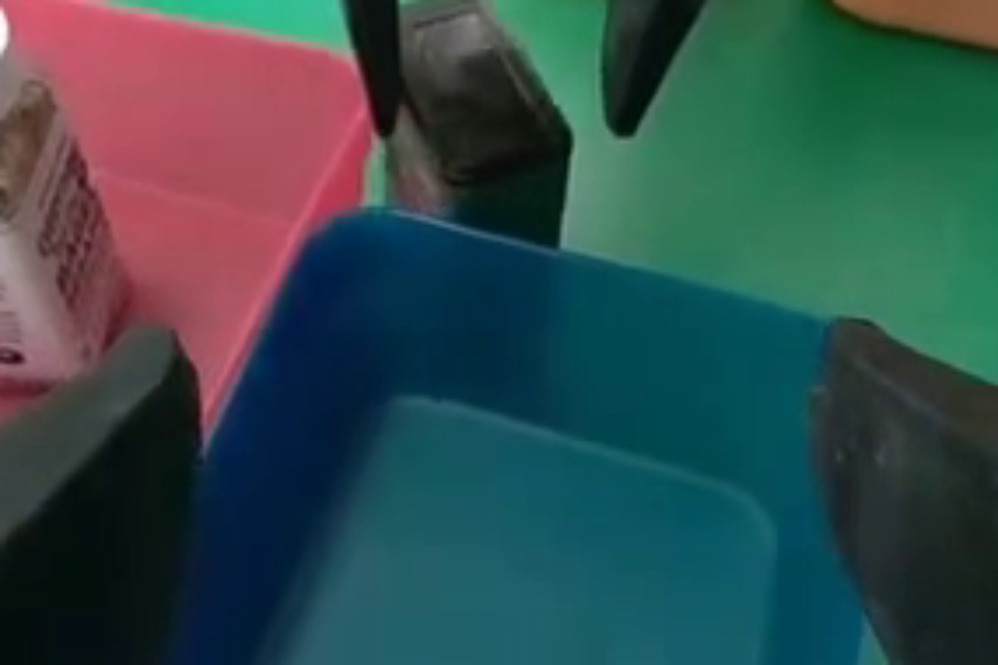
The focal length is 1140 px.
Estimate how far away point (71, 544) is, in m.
0.073
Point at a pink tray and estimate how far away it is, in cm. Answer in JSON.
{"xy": [211, 159], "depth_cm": 32.6}
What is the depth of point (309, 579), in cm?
26.8
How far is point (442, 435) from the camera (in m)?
0.288
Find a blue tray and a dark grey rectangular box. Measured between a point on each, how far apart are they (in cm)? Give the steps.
Blue tray: at (488, 561), depth ≈ 26.9 cm
Dark grey rectangular box: at (477, 120), depth ≈ 24.9 cm
Difference across the image ≈ 10.3 cm
Depth difference = 26.9 − 24.9 = 2.0 cm
Straight-line distance = √(difference across the image² + depth difference²) = √(10.3² + 2.0²) = 10.5 cm
